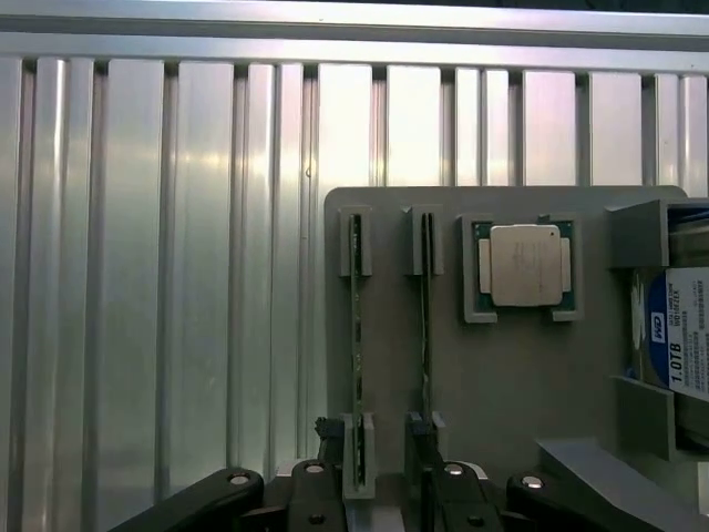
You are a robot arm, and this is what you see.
What is the Euclidean distance between the grey holder at (497,376) and the square silver processor chip at (523,263)?
Options: 48.0 centimetres | 12.5 centimetres | 24.5 centimetres | 6.4 centimetres
-> 6.4 centimetres
how far away is the square silver processor chip at (523,263) from the camera in this shot
Options: 22.8 centimetres | 48.4 centimetres | 10.7 centimetres
-> 22.8 centimetres
Could you check which is nearer to the camera, the hard drive at (689,344) or the ribbed metal table at (166,277)?
Options: the hard drive | the ribbed metal table
-> the hard drive
Less than 14 centimetres from the camera: is that where the spot at pixel (458,26) is?
Options: Yes | No
-> No
